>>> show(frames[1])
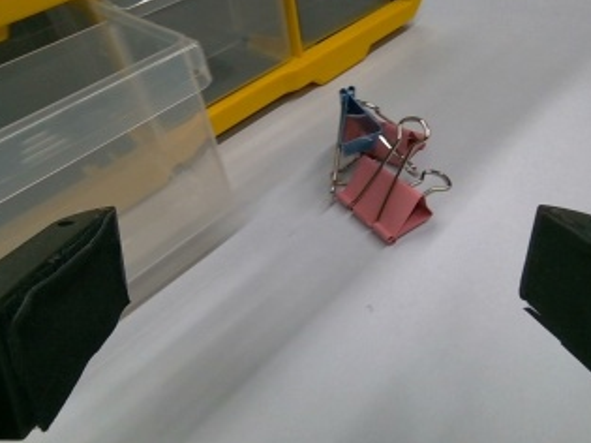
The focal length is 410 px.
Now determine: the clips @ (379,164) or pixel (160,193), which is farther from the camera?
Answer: clips @ (379,164)
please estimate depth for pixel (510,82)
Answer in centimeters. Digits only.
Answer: 27.5
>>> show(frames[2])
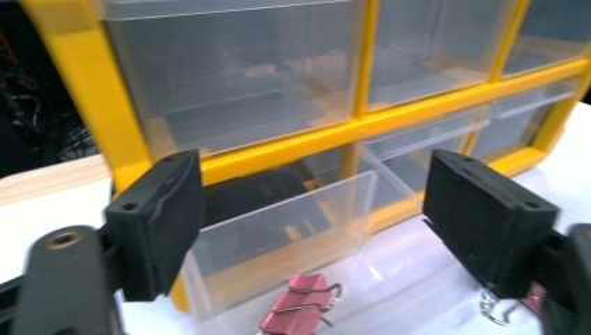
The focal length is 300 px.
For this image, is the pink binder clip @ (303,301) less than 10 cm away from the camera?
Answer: nope
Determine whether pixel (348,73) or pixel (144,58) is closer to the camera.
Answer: pixel (144,58)
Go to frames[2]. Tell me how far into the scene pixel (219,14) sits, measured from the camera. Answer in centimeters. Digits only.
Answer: 12.2
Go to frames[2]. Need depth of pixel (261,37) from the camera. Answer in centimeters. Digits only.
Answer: 13.5
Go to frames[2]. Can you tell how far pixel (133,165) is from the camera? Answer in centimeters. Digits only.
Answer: 13.4
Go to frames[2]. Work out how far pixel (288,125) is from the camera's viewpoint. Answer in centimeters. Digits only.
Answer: 16.7
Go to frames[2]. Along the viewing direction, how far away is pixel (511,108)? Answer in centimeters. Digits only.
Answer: 24.5
